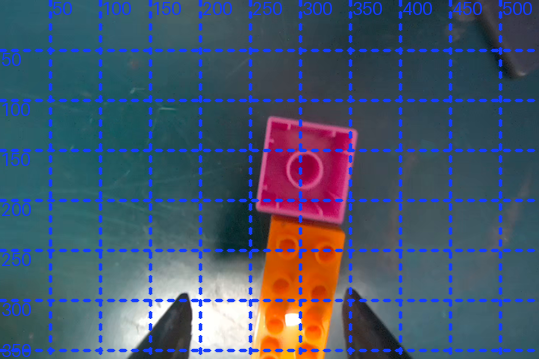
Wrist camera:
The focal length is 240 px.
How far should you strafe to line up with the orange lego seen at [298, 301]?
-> 17 mm to the right
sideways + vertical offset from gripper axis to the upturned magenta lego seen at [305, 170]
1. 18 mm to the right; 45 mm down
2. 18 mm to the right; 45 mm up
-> 2
